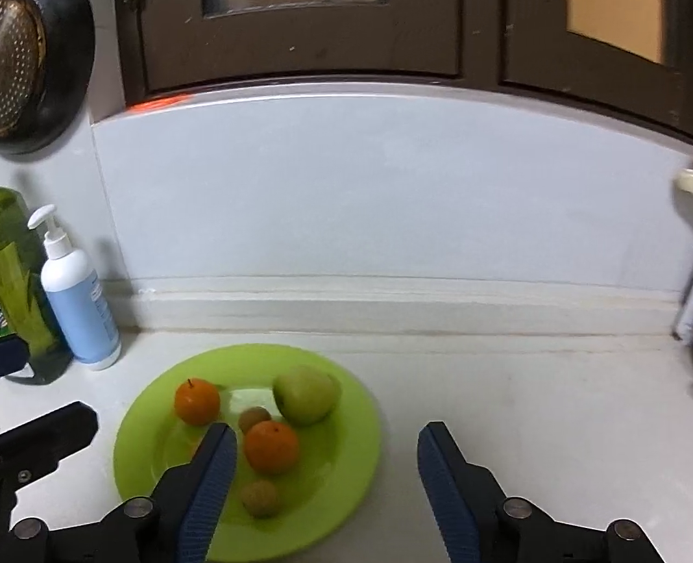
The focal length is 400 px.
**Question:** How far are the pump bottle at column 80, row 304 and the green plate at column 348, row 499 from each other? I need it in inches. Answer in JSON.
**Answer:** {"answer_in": 12.1}

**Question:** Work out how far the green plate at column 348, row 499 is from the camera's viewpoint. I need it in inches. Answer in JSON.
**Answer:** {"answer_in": 9.8}

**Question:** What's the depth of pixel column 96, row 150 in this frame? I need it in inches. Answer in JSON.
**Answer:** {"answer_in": 13.4}

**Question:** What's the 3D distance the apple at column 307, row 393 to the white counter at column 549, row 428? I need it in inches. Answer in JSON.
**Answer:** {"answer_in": 8.8}

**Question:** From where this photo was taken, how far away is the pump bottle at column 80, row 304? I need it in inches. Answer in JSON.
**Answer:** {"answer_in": 13.1}

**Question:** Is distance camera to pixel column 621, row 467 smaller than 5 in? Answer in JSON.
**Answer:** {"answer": false}

